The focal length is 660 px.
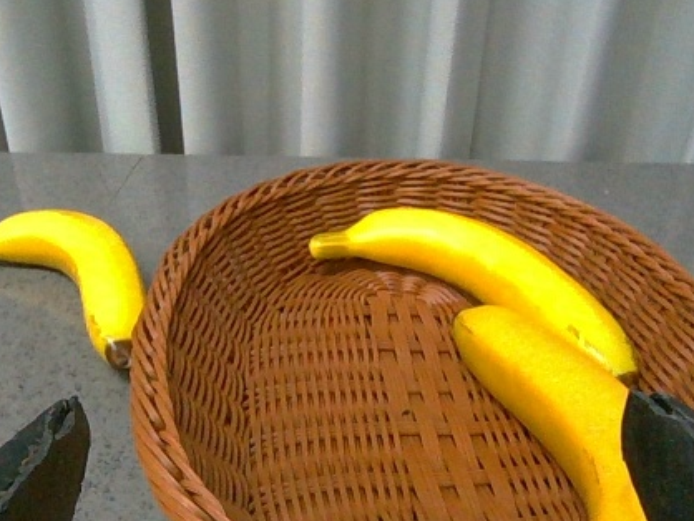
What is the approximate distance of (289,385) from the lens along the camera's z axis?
0.322 meters

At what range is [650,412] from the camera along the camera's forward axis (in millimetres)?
98

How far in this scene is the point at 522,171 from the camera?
24.88 inches

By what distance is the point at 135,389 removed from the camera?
239 millimetres

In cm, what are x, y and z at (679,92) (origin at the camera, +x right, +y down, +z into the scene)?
(30.6, -15.6, 64.0)

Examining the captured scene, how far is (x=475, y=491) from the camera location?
0.901 feet

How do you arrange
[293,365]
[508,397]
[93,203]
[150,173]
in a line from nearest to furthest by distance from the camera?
[508,397], [293,365], [93,203], [150,173]

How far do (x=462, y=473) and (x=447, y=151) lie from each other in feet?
1.419

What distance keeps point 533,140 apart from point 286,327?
0.404m

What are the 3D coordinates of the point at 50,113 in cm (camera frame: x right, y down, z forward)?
(-29.2, -14.5, 62.6)

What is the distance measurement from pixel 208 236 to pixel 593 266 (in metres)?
0.210

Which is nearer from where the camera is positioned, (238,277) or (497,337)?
(497,337)

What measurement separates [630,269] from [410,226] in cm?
12.0

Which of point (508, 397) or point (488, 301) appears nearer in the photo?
point (508, 397)

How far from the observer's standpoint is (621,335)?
1.039 ft

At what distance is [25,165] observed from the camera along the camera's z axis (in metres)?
0.585

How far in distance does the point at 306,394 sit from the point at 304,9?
38.5 centimetres

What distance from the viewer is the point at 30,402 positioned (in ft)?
1.042

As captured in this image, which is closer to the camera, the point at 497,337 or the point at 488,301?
the point at 497,337

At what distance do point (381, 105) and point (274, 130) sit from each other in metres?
0.107

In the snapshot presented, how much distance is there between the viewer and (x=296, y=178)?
0.410m

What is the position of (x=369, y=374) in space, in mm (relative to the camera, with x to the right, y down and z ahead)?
(11, 57, 334)

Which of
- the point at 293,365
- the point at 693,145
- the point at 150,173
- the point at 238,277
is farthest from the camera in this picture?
the point at 693,145
